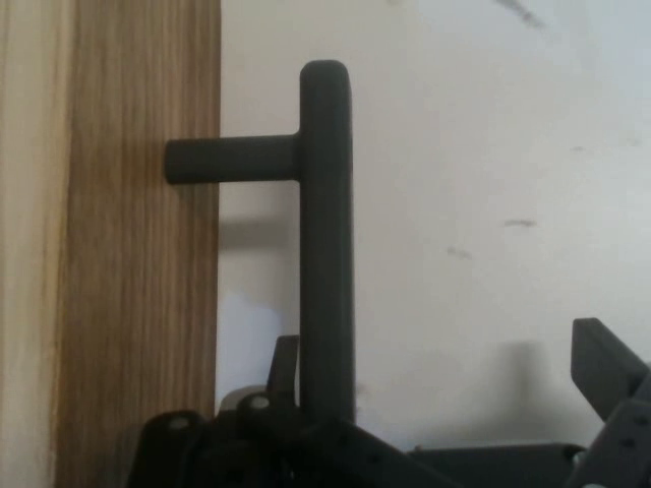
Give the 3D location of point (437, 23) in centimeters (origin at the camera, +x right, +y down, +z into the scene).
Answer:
(4.5, -8.9, 25.2)

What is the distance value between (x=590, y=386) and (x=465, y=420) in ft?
0.242

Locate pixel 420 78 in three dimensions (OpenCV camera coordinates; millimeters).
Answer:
(38, -67, 250)

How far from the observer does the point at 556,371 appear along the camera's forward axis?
0.753 feet

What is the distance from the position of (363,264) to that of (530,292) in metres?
0.064

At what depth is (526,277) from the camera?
23.5 centimetres

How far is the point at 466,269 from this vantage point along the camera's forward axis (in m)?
0.238

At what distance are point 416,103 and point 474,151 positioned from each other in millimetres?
31

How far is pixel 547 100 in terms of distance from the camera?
0.243 meters

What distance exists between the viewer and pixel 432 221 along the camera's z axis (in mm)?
243

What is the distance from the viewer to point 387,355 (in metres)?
0.238

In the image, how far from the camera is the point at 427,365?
23.6cm

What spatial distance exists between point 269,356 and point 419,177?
3.67 inches

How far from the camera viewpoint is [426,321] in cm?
23.8

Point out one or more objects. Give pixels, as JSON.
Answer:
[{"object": "handle", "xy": [326, 255]}]
